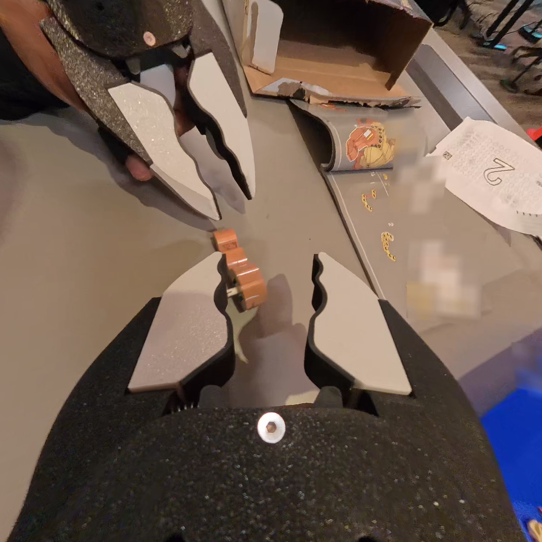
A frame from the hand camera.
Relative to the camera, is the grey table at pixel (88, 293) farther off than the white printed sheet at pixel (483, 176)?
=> No
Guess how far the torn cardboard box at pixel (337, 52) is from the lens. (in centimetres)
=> 37.3 centimetres
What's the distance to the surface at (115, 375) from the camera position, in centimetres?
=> 6.3 centimetres
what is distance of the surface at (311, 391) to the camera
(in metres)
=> 0.166 metres
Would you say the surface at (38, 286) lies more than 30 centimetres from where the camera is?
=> No
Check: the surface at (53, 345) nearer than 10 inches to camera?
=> Yes
